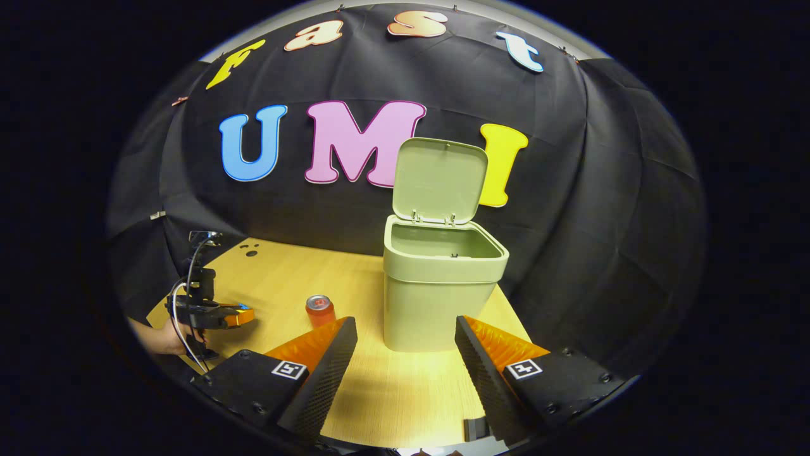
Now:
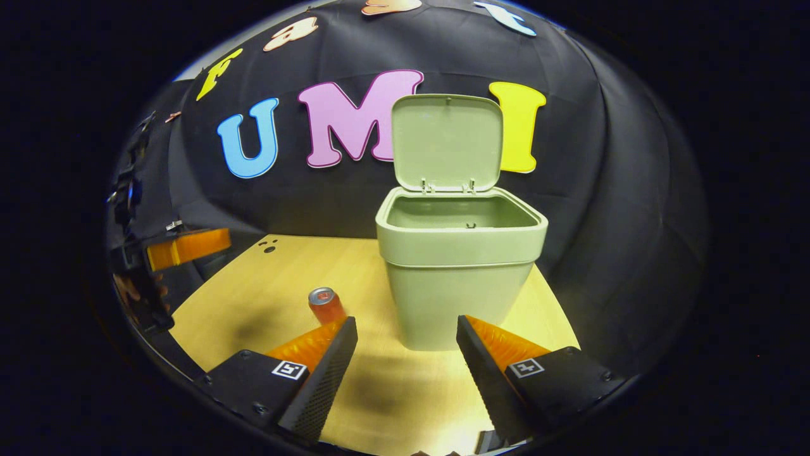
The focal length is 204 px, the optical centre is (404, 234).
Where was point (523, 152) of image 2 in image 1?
[498, 189]
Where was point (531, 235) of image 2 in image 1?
[497, 264]
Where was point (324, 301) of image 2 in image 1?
[320, 307]
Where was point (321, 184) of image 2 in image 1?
[313, 198]
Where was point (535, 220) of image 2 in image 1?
[500, 252]
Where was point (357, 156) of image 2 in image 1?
[353, 177]
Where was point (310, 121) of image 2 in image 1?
[314, 137]
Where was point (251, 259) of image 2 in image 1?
[232, 261]
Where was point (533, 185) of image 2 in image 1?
[502, 217]
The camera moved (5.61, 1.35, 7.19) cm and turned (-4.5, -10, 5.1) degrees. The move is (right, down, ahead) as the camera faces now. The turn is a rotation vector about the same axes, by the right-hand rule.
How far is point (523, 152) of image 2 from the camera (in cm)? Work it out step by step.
Same point in image 1: (498, 189)
Lens distortion: too large to triangulate
Depth ≈ 44.9 cm
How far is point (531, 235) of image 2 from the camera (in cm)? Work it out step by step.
Same point in image 1: (497, 264)
Lens distortion: too large to triangulate
Depth ≈ 19.2 cm
